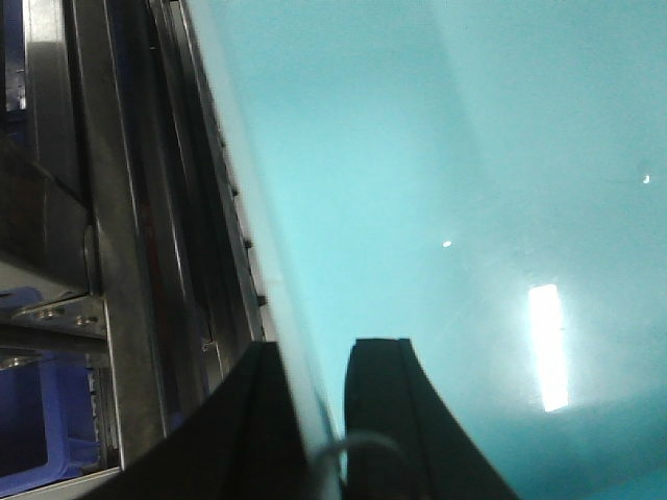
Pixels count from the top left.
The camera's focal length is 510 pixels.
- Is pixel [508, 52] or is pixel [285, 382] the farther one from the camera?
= pixel [508, 52]
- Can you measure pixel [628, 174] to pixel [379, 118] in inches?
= 4.0
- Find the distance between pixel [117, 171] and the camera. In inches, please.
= 12.9
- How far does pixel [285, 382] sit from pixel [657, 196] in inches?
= 7.1
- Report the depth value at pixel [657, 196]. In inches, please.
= 7.9
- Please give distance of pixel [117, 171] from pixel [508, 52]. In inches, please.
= 9.4
